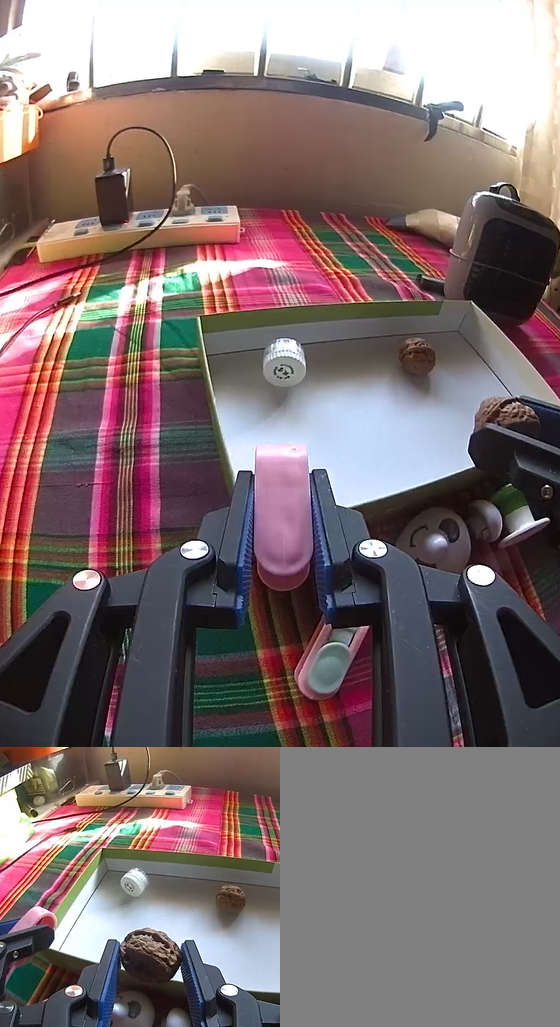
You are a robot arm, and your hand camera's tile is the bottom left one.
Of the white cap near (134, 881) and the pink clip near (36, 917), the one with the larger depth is the white cap.
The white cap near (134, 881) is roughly 3.0 centimeters across.
